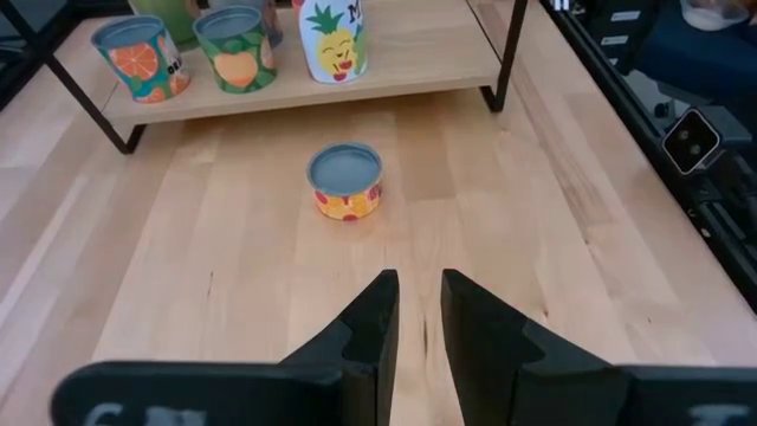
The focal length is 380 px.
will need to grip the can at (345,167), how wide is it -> 61 millimeters.
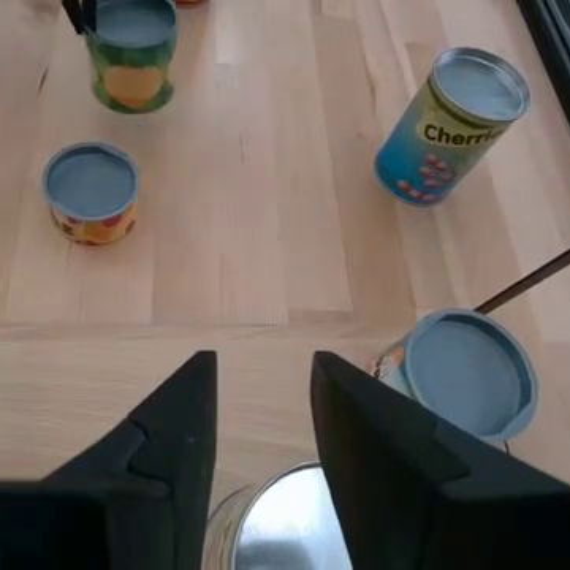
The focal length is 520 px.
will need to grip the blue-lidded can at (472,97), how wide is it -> 63 millimeters.
